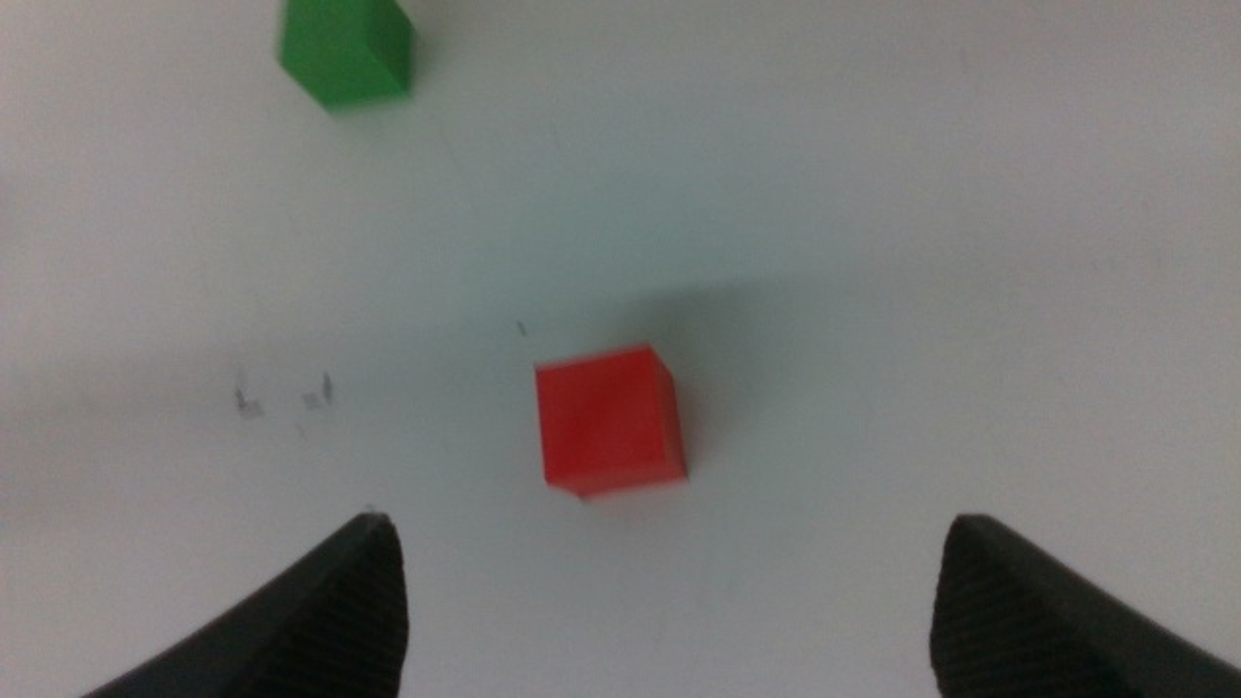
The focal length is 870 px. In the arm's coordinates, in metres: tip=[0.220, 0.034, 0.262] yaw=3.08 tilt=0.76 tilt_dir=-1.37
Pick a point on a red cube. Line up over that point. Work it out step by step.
Red cube: pixel (609, 423)
Spot straight below the gripper: (787, 663)
Error right in the image ≈ -0.058 m
Error up in the image ≈ 0.086 m
Image right, in the arm's axes = (cos(yaw), sin(yaw)) = (cos(3.08), sin(3.08)) = (-0.998, 0.062)
Image up, in the arm's axes = (-sin(yaw), cos(yaw)) = (-0.062, -0.998)
Move = error right × image right + error up × image up = -0.058 × (-0.998, 0.062) + 0.086 × (-0.062, -0.998) = (0.053, -0.089) m
Target = tip + move = (0.220, 0.034) + (0.053, -0.089) = (0.273, -0.055) m
Length of the move = √(0.053² + (-0.089)²) = 0.104 m
Lined up to begin with (within 0.02 m)? 0.104 ≥ 0.02, so no
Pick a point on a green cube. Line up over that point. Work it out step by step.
Green cube: pixel (346, 41)
Spot straight below the gripper: (787, 663)
Error right in the image ≈ -0.199 m
Error up in the image ≈ 0.298 m
Image right, in the arm's axes = (cos(yaw), sin(yaw)) = (cos(3.08), sin(3.08)) = (-0.998, 0.062)
Image up, in the arm's axes = (-sin(yaw), cos(yaw)) = (-0.062, -0.998)
Move = error right × image right + error up × image up = -0.199 × (-0.998, 0.062) + 0.298 × (-0.062, -0.998) = (0.180, -0.310) m
Target = tip + move = (0.220, 0.034) + (0.180, -0.310) = (0.400, -0.276) m
Length of the move = √(0.180² + (-0.310)²) = 0.358 m
Lined up to begin with (within 0.02 m)? 0.358 ≥ 0.02, so no
